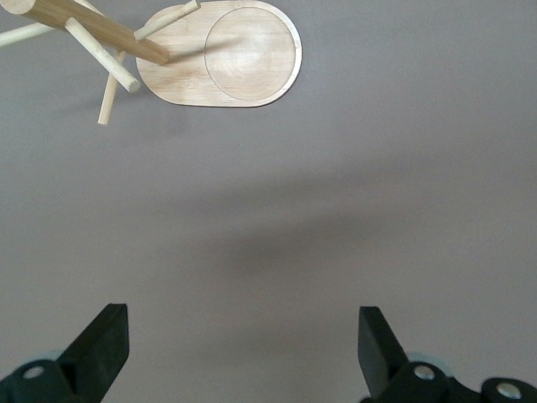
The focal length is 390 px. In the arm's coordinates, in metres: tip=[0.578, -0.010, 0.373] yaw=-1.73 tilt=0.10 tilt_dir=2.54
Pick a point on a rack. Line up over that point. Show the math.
Rack: at (221, 55)
Spot straight below the gripper: (273, 162)
Error right in the picture: about -0.065 m
Error up in the picture: about 0.144 m
Picture right, in the arm's axes = (cos(yaw), sin(yaw)) = (cos(-1.73), sin(-1.73)) = (-0.159, -0.987)
Picture up, in the arm's axes = (-sin(yaw), cos(yaw)) = (0.987, -0.159)
Move = error right * picture right + error up * picture up = -0.065 * (-0.159, -0.987) + 0.144 * (0.987, -0.159) = (0.152, 0.041) m
Goal = tip + move = (0.578, -0.010) + (0.152, 0.041) = (0.730, 0.031) m
Length of the move = sqrt(0.152^2 + 0.041^2) = 0.157 m
Lined up before the move (within 0.02 m)? 0.157 >= 0.02, so no
